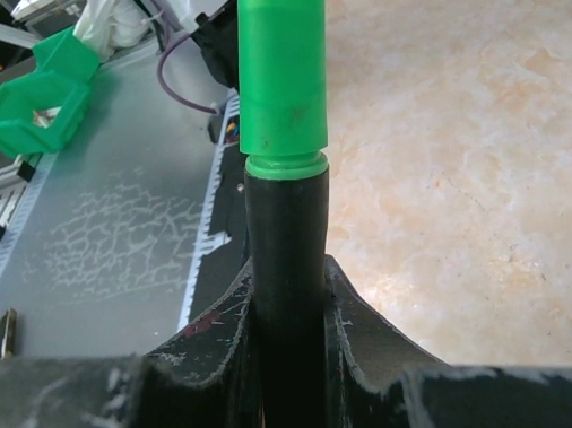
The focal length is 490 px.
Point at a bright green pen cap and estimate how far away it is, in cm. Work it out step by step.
Location: (282, 67)
Opposite edges: (239, 77), (325, 75)
Span in pixels = √((325 − 239)² + (77 − 75)²) = 86 px
True span ≈ 1.5 cm
Distance = focal length × true span ÷ span in pixels = 490 × 1.5 ÷ 86 = 8.5 cm
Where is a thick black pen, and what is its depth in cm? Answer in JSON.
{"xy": [288, 253], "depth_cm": 9.2}
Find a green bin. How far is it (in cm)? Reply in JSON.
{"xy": [39, 105], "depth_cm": 88.2}
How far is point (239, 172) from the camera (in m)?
0.571
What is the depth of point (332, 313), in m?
0.097
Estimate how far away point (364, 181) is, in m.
0.485
